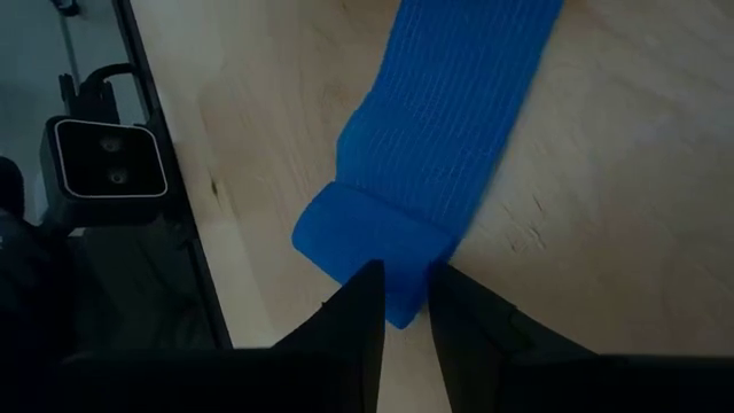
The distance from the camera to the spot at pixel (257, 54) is 166 mm.
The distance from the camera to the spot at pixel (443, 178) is 113 mm.
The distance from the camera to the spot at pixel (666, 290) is 84 mm.
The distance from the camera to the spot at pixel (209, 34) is 187 mm.
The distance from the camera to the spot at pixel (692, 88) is 81 mm.
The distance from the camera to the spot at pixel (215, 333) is 186 mm.
